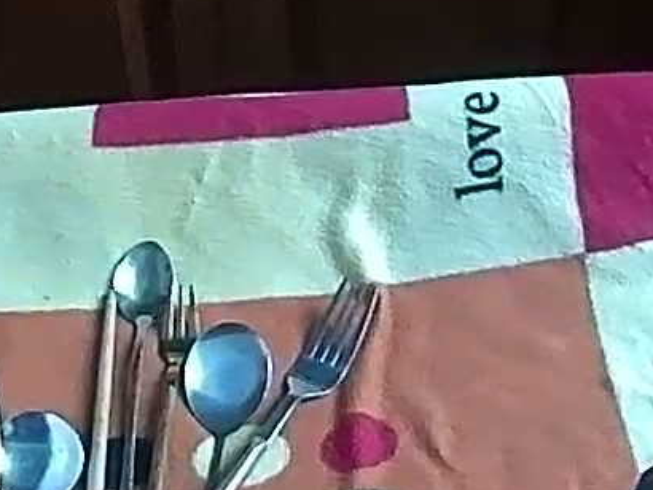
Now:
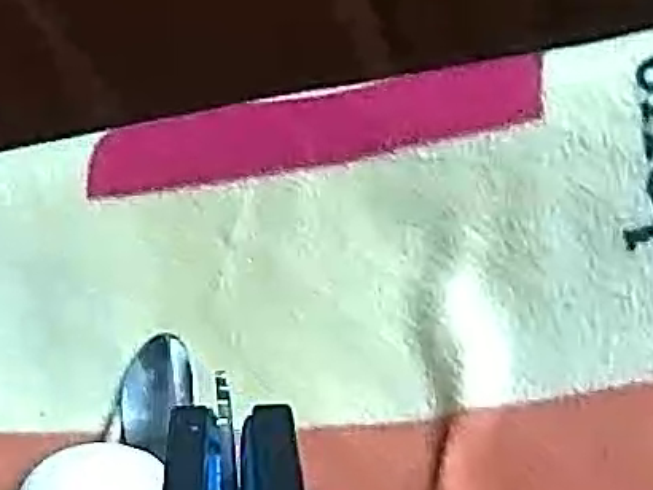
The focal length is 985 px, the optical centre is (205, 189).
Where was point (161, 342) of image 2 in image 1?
[146, 246]
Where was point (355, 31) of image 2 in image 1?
[134, 77]
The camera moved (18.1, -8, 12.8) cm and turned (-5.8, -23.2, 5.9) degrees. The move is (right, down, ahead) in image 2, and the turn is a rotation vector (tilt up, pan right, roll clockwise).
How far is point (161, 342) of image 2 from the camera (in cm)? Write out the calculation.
In image 1: (146, 246)
Lens distortion: small
Without the rotation = (146, 246) rotated by (5.8, 23.2, -5.9) degrees = (560, 130)
Shift in x = 560 − 161 = 399 px
Pixels from centre = 560 − 205 = 355 px
Depth = (focal length × move right − pixels from centre × move ahead) ÷ shift = (985 × 18.1 − 355 × 12.8) ÷ 399 = (17828.5 − 4544) ÷ 399 = 13284.5 ÷ 399 = 33.3 cm
